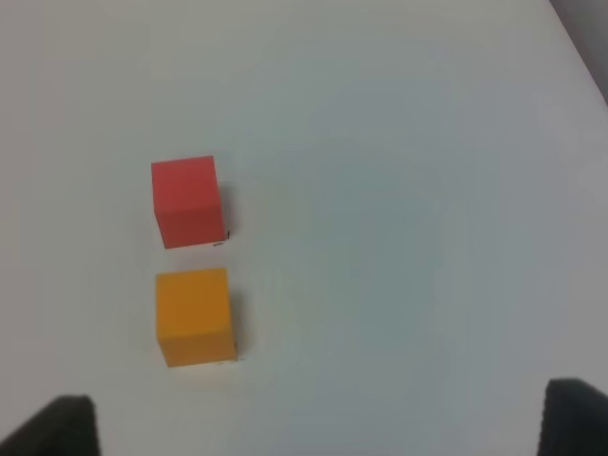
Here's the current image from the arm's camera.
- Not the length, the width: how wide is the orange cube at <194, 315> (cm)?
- Approximately 4.0cm.
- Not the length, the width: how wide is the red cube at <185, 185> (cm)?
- Approximately 3.9cm.
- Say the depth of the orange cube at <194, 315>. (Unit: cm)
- Close to 35.4cm.
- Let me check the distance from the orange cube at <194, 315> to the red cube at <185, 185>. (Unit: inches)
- That's roughly 3.6in.
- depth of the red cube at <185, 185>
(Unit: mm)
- 403mm or so.
